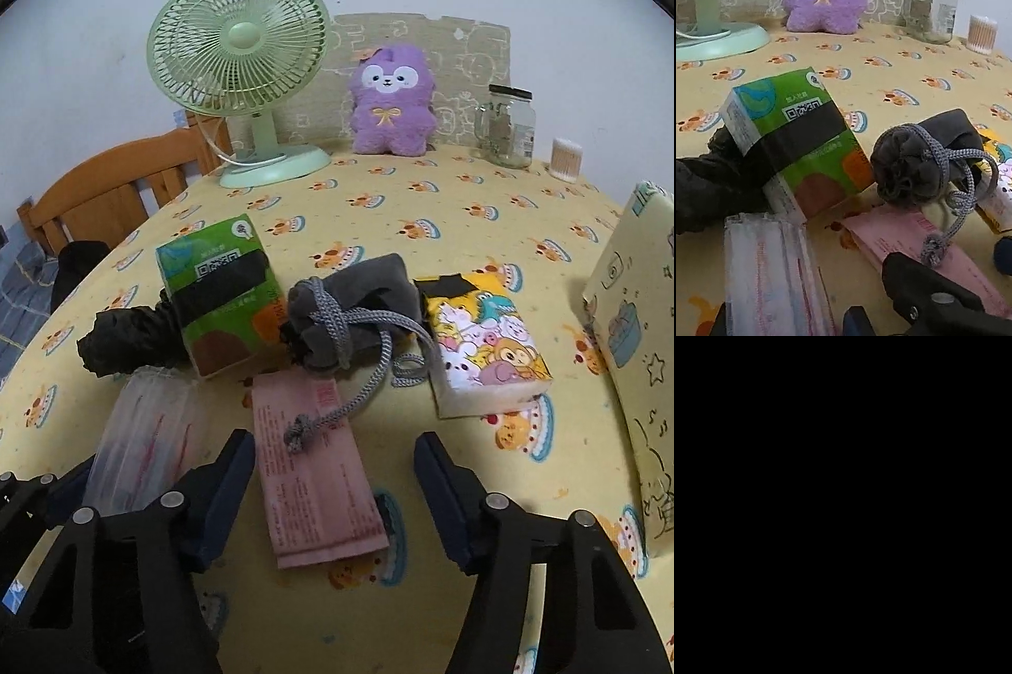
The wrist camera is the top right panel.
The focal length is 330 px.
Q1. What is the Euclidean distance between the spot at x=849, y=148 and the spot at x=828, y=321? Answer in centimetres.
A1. 8.9 centimeters

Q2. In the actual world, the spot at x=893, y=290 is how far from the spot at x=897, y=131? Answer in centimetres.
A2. 7.7 centimeters

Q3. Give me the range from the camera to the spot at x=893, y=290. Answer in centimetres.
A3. 11.8 centimeters

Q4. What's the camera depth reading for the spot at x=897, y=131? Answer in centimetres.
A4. 16.0 centimeters

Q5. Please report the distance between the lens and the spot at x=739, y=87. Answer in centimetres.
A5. 14.5 centimeters

